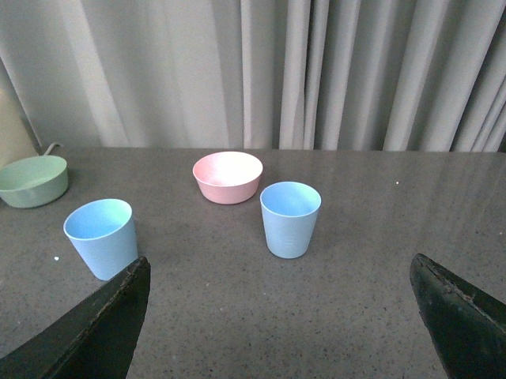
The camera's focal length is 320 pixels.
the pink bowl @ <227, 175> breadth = 11.2 cm
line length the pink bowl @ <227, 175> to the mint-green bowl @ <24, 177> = 37.5 cm
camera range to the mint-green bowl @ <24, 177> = 57.6 cm
